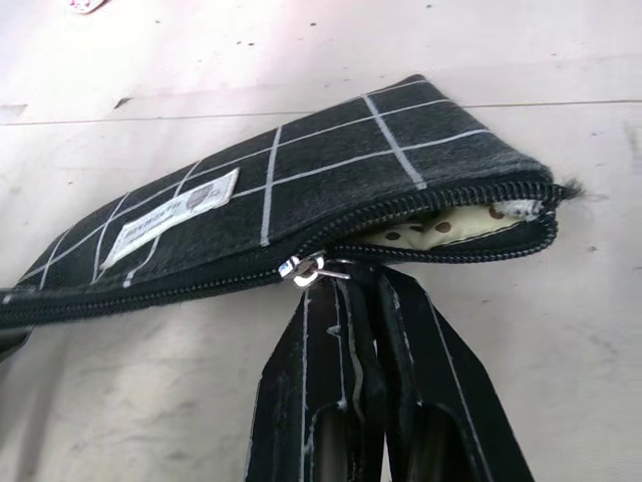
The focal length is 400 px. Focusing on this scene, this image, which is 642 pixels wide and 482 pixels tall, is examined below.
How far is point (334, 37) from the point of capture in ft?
0.744

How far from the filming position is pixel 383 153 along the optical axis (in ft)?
0.357

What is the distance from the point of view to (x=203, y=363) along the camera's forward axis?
0.530 feet

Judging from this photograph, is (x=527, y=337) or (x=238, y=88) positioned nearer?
(x=527, y=337)

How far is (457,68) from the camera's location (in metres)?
0.185

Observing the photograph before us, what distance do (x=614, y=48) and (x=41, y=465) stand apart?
0.984 feet

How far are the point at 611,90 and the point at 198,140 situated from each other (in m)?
0.199

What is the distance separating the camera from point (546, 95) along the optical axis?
16.4 cm

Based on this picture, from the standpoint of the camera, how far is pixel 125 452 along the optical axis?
15.6 cm

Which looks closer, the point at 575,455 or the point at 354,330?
the point at 354,330

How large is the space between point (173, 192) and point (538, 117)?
0.153 meters

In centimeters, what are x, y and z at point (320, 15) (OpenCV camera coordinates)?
(0.1, -13.9, 24.0)

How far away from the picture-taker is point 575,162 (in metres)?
0.148

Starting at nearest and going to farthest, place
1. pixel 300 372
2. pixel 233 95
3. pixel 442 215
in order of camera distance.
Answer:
pixel 300 372
pixel 442 215
pixel 233 95

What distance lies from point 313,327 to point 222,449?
0.332ft

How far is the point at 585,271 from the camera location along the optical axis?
5.09 inches

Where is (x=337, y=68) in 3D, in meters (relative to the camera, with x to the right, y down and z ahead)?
(0.011, -0.095, 0.215)

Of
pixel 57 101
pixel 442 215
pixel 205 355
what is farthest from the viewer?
pixel 57 101

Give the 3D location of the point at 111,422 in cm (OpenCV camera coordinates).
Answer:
(-8.7, 7.6, 16.4)

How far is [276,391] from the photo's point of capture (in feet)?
0.202

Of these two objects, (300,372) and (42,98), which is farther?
(42,98)

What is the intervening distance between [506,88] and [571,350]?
0.113 m

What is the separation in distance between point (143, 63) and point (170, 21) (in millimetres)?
43
